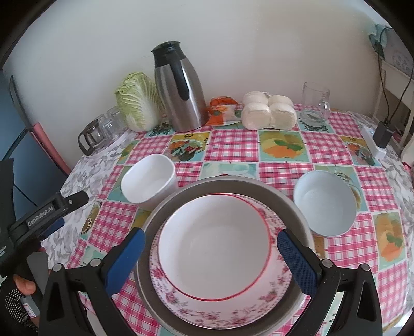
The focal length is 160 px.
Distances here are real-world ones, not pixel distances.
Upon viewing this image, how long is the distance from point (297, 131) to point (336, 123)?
6.78 inches

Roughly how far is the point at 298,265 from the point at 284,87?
57.8 cm

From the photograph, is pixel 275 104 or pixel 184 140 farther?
pixel 184 140

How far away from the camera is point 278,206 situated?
0.194 m

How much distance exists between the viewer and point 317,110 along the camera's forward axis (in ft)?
1.057

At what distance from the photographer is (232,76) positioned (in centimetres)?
45.9

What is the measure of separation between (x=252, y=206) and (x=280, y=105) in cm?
30.2

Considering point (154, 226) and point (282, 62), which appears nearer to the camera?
point (154, 226)

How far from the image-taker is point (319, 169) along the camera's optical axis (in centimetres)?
27.8

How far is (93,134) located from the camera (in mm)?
500

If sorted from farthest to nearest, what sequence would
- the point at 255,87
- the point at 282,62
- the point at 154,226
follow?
the point at 255,87
the point at 282,62
the point at 154,226

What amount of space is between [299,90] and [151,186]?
0.575 metres

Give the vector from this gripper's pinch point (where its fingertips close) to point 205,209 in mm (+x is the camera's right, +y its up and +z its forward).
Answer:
(-6, 5, 52)

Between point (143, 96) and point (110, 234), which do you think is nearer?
point (110, 234)

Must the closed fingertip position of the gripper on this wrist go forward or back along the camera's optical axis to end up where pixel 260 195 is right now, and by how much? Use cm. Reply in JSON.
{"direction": "forward", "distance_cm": 8.1}

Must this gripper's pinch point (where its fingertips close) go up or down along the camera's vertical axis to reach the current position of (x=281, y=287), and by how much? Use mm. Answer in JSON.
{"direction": "down", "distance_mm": 81}

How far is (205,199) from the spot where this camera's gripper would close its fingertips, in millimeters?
51

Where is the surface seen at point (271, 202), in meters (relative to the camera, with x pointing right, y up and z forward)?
(0.083, -0.028, 0.200)

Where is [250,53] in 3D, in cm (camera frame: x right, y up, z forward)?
(13.3, 42.1, 38.0)

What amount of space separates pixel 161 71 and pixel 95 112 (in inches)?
23.43

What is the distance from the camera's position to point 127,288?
20.3cm

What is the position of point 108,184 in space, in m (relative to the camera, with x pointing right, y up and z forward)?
(-0.287, -0.008, 0.384)

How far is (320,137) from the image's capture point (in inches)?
13.01

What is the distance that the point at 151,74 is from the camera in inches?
18.82

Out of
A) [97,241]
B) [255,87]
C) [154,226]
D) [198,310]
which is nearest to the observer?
[198,310]

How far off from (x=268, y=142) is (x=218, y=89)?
309mm

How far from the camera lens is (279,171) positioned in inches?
11.75
